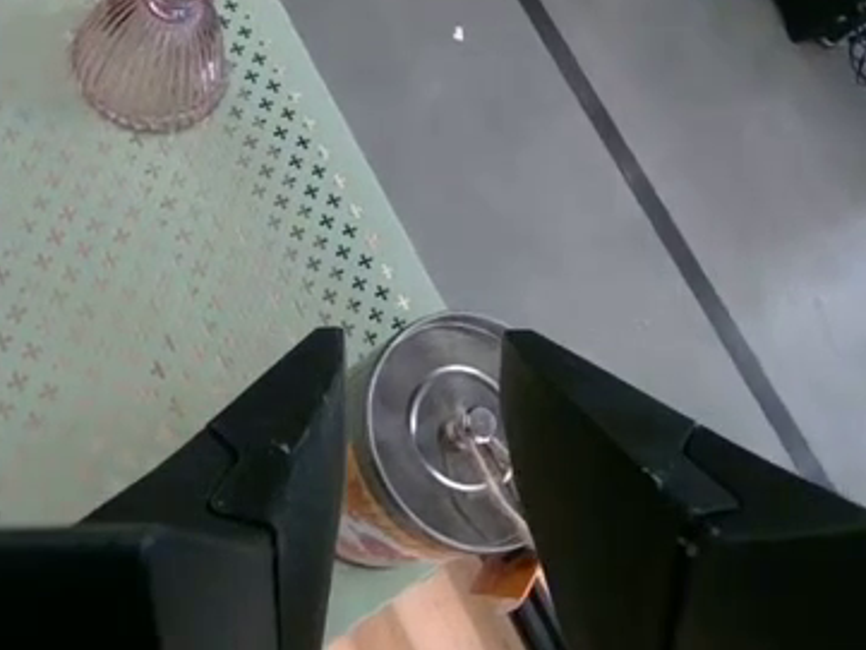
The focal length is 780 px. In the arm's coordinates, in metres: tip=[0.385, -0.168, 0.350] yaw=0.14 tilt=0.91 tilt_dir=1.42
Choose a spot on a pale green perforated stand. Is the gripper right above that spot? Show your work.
Pale green perforated stand: at (68, 269)
Going straight down, the gripper lands at: (195, 529)
Gap right in the picture ≈ -0.060 m
Gap up in the picture ≈ 0.091 m
Picture right, in the arm's axes = (cos(yaw), sin(yaw)) = (cos(0.14), sin(0.14)) = (0.990, 0.140)
Picture up, in the arm's axes = (-sin(yaw), cos(yaw)) = (-0.140, 0.990)
Move = gap right × picture right + gap up × picture up = -0.060 × (0.990, 0.140) + 0.091 × (-0.140, 0.990) = (-0.072, 0.082) m
Target = tip + move = (0.385, -0.168) + (-0.072, 0.082) = (0.313, -0.086) m
Distance to move = √((-0.072)² + 0.082²) = 0.109 m
Lined up (within 0.02 m)? 0.109 ≥ 0.02, so no
